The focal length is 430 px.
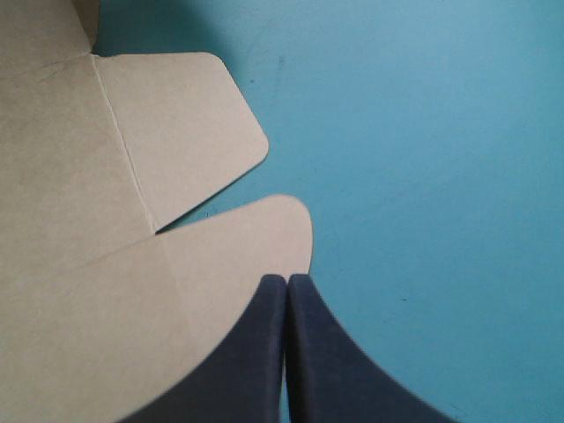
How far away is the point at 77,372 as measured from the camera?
0.219 m

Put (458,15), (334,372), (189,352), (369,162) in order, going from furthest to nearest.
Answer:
(458,15) → (369,162) → (189,352) → (334,372)

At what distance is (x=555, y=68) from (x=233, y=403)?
0.421 metres

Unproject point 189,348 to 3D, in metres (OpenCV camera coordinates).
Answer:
(-0.047, 0.082, 0.227)

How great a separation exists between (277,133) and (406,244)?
12.0 centimetres

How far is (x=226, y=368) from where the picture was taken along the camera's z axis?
0.242 feet

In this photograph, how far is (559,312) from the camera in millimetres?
254

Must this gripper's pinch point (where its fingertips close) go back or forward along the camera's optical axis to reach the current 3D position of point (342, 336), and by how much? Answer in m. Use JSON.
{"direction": "back", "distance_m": 0.035}

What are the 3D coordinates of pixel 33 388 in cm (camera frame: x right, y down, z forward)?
(-12.1, 9.6, 21.5)

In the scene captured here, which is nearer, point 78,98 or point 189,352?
point 189,352

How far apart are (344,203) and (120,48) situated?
0.227 metres

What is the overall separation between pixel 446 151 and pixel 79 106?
0.874 ft

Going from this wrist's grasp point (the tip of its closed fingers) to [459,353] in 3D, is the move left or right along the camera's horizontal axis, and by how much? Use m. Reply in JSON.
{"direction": "right", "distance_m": 0.095}

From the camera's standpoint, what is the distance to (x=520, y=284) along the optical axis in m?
0.263

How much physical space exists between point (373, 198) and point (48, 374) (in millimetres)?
209

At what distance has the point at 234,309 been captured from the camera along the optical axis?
0.240 m

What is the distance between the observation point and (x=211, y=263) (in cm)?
25.4

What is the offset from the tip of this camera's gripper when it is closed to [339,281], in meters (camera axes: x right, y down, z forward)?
(0.033, 0.021, 0.132)

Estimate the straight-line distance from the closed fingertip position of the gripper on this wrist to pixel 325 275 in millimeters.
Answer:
137

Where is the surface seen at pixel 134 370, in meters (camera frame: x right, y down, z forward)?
(-0.073, 0.090, 0.220)

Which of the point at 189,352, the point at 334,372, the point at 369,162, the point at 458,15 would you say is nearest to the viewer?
the point at 334,372

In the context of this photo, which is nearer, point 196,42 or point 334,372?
point 334,372

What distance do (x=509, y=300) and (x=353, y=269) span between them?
0.092m

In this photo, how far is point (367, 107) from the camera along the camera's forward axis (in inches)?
13.35

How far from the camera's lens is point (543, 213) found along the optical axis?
0.292 m

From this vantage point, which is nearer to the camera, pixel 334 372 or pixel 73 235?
pixel 334 372

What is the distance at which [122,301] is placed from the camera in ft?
0.782
